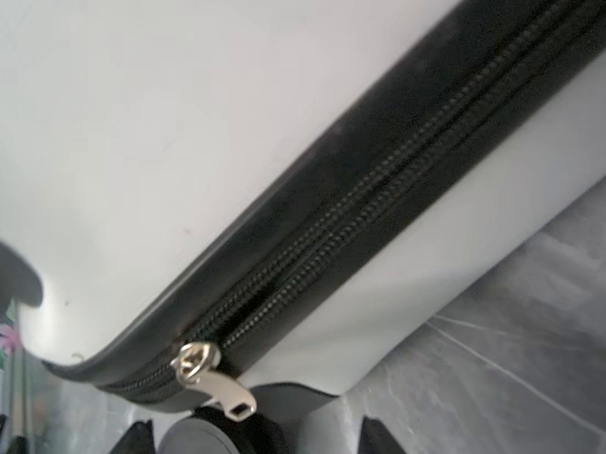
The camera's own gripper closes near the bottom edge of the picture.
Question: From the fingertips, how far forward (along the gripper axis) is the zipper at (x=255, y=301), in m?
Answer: Approximately 0.019 m

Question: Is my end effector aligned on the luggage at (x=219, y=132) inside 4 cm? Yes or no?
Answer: No

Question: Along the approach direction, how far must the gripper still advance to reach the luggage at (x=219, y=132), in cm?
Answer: Approximately 1.3 cm

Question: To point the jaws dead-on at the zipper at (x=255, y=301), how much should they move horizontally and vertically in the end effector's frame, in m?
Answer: Right 0.002 m; up 0.026 m

